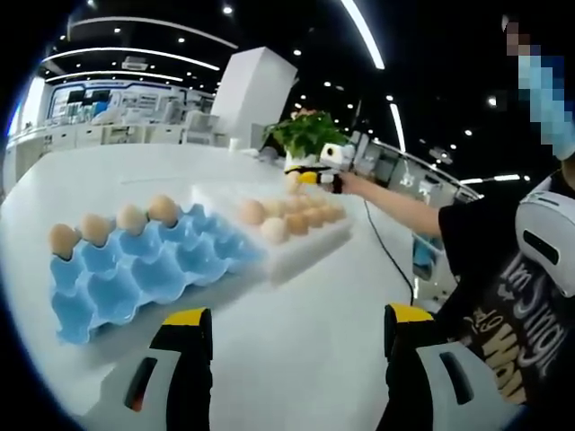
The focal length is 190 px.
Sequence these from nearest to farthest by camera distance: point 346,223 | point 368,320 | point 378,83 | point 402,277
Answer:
point 368,320 < point 402,277 < point 346,223 < point 378,83

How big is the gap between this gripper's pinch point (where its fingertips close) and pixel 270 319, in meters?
0.073

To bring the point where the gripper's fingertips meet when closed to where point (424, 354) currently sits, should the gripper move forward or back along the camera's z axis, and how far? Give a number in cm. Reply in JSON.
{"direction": "back", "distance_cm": 7.5}

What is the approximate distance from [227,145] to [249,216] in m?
3.213

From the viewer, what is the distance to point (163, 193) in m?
0.325

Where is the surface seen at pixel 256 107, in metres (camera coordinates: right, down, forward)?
(-0.684, -2.051, 2.986)

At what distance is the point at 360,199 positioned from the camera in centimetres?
93.3

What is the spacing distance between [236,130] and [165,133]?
1.303 meters

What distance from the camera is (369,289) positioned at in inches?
10.67

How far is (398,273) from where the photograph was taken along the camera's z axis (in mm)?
347

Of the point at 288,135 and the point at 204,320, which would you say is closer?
the point at 204,320

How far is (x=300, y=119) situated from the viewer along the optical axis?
809 mm

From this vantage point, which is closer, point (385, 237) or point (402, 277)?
point (402, 277)

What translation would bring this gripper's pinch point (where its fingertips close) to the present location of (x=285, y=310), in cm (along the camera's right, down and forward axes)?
(-0.7, 4.7, 6.6)

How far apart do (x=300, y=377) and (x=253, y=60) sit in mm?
3884

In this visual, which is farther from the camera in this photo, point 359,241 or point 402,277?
point 359,241

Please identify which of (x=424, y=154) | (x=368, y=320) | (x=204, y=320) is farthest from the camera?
(x=424, y=154)

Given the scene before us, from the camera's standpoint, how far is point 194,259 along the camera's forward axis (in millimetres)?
173

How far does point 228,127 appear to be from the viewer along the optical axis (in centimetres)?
293.8

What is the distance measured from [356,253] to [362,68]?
3831 millimetres

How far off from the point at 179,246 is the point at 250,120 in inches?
136.83

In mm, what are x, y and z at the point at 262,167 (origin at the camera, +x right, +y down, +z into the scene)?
(-146, -246, 859)

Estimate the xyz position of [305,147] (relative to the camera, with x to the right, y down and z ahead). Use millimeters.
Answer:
(46, -311, 778)

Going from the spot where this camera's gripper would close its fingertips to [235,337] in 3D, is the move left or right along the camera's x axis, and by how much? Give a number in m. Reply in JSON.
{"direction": "left", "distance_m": 0.049}

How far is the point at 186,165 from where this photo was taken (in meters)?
0.540

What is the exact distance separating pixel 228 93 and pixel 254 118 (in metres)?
0.763

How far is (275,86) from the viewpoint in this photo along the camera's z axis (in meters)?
3.008
